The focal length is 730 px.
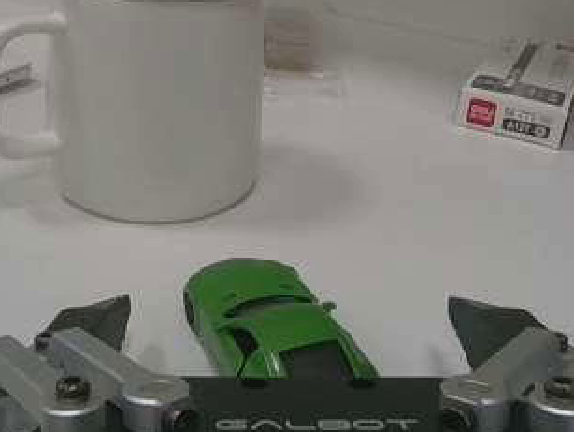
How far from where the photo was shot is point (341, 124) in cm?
40.1

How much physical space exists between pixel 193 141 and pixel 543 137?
210 mm

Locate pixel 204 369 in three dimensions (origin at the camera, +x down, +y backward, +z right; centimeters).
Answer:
(4.5, -22.2, -2.5)

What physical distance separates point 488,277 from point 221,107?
0.394 feet

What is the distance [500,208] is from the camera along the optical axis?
333 millimetres

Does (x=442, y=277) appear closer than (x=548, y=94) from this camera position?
Yes

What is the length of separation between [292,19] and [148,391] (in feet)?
1.445

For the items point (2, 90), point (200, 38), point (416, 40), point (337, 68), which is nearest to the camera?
point (200, 38)

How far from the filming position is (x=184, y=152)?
281 mm

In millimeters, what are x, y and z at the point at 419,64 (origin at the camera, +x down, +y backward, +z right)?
(-107, -513, 93)

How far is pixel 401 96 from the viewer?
45.1 centimetres

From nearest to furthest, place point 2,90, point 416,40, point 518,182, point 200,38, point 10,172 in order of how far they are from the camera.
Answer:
point 200,38 → point 10,172 → point 518,182 → point 2,90 → point 416,40

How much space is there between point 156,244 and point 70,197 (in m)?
0.046

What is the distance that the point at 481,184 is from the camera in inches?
13.88

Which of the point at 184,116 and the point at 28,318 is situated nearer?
the point at 28,318

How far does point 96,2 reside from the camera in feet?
0.829

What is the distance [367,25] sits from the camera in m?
0.596

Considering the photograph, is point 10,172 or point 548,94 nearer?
point 10,172

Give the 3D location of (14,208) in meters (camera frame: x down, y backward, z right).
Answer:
(-0.003, -0.292, -0.110)

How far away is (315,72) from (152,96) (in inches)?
7.97

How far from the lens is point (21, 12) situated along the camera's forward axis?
1.767ft

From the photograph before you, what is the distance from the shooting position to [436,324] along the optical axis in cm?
25.3

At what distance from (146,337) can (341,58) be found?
322mm
